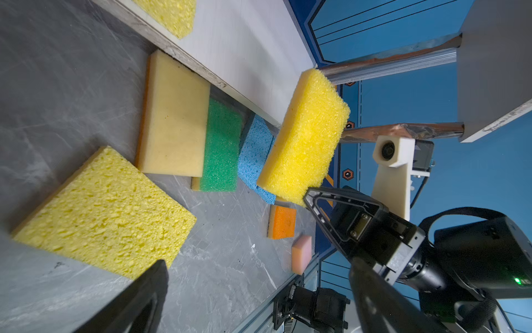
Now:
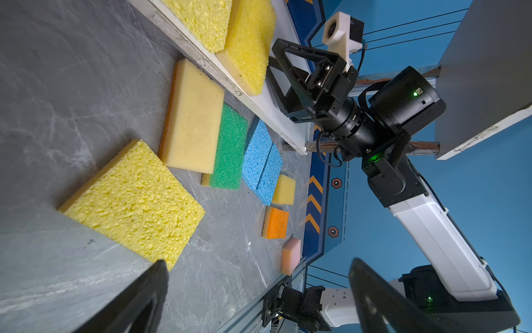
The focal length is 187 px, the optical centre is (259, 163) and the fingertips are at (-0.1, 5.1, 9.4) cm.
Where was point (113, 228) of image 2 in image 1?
[81, 249]
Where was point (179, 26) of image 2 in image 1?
[132, 7]
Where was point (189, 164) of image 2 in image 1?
[171, 169]
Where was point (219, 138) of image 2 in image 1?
[207, 137]
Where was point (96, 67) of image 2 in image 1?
[46, 67]
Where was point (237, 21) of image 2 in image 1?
out of view
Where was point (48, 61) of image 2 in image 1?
out of view
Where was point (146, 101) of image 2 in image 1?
[116, 102]
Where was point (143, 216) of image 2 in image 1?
[118, 231]
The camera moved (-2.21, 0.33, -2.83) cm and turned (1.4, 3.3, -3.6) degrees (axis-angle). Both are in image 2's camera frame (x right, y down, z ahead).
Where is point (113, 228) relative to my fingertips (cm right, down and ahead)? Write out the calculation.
Match in image 1: (81, 249)
Lens distortion: small
With the camera's turn undone = (81, 249) rotated by (-1.4, -3.3, 3.6) degrees = (51, 247)
Parallax in x = 51 − 113 = -62 px
Pixels from centre = 51 − 259 = -208 px
Depth = (focal length × move right − pixels from centre × move ahead) ÷ parallax = (187 × (-2.21) − (-208) × (-2.83)) ÷ (-62) = (-413.27 − 588.64) ÷ (-62) = -1001.91 ÷ (-62) = 16.2 cm
Right of the camera ≈ -12.7 cm
Down from the camera ≈ 5.3 cm
From the fingertips = (right, down, depth) − fingertips = (-12.7, 5.3, 16.2) − (-0.1, 5.1, 9.4) = (-12.6, 0.2, 6.8) cm
Between the fingers? no
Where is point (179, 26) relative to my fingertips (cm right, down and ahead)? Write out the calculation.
Match in image 1: (132, 7)
Lens distortion: small
With the camera's turn undone = (132, 7) rotated by (-1.4, -3.3, 3.6) degrees = (129, 0)
Parallax in x = 129 − 179 = -50 px
Pixels from centre = 129 − 259 = -130 px
Depth = (focal length × move right − pixels from centre × move ahead) ÷ parallax = (187 × (-2.21) − (-130) × (-2.83)) ÷ (-50) = (-413.27 − 367.9) ÷ (-50) = -781.17 ÷ (-50) = 15.6 cm
Right of the camera ≈ -6.6 cm
Down from the camera ≈ -10.7 cm
From the fingertips = (right, down, depth) − fingertips = (-6.6, -10.7, 15.6) − (-0.1, 5.1, 9.4) = (-6.5, -15.8, 6.2) cm
Between the fingers? no
